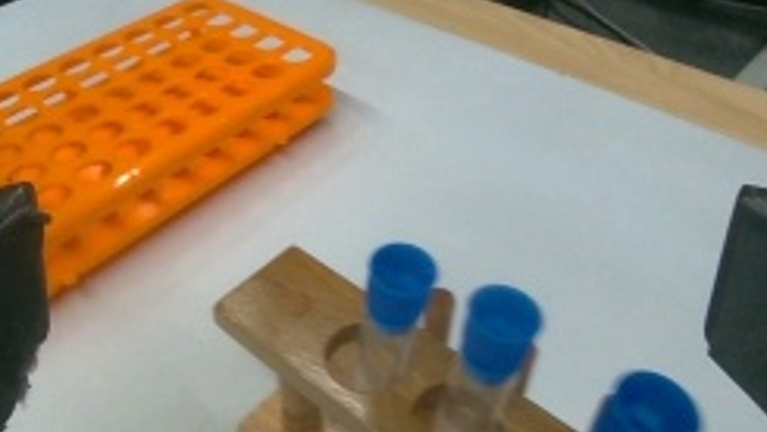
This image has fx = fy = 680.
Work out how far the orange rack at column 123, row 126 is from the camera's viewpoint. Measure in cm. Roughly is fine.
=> It's about 34 cm away.
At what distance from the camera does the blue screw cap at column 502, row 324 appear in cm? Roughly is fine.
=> That's 15 cm.
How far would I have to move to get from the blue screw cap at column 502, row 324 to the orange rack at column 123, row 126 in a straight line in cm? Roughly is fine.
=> Close to 24 cm.
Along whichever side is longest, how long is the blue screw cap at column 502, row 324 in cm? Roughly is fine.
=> I make the blue screw cap at column 502, row 324 about 2 cm.
